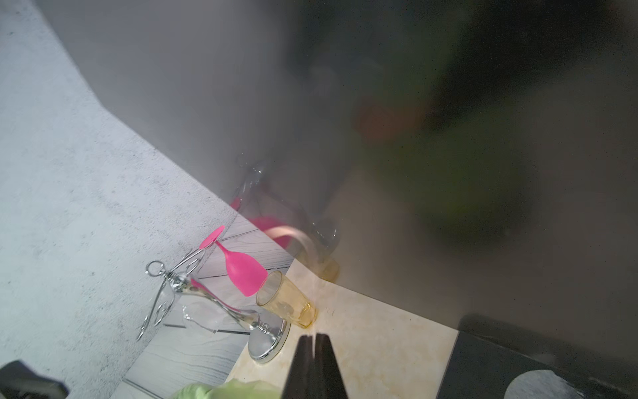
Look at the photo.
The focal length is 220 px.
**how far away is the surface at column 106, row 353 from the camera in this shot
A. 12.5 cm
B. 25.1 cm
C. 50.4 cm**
C. 50.4 cm

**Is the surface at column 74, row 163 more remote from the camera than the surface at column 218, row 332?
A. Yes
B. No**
B. No

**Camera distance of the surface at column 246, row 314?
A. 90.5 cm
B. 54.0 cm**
B. 54.0 cm

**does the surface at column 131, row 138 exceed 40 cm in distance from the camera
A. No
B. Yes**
B. Yes

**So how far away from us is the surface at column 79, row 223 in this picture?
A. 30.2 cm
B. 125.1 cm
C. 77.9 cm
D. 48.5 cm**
D. 48.5 cm

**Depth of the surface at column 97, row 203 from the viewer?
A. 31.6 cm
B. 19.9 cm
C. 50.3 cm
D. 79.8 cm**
C. 50.3 cm

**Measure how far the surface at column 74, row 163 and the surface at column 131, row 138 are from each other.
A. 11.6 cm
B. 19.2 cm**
A. 11.6 cm

